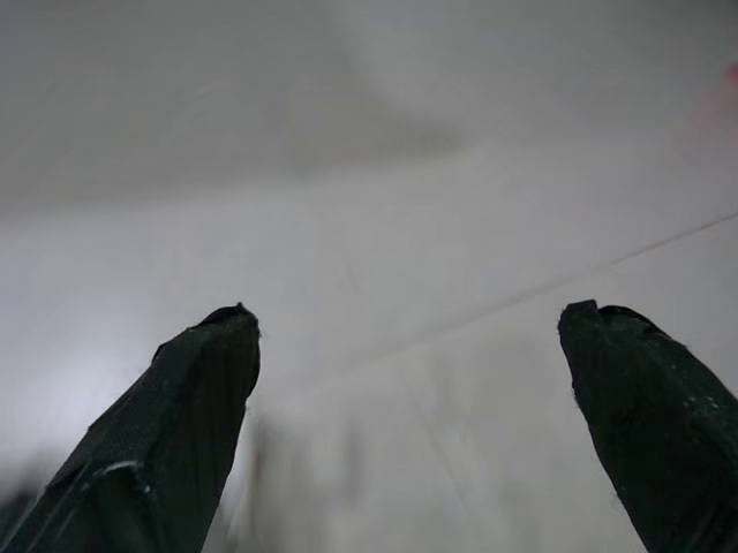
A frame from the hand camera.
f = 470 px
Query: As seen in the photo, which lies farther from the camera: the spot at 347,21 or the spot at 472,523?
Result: the spot at 347,21
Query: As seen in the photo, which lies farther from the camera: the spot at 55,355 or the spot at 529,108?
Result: the spot at 529,108
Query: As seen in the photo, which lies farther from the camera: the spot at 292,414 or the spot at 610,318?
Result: the spot at 292,414
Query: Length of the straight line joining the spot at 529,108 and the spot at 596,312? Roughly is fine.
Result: 847 mm
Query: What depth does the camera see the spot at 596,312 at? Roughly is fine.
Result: 100 mm
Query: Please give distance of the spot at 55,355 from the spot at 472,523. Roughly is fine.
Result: 409 mm
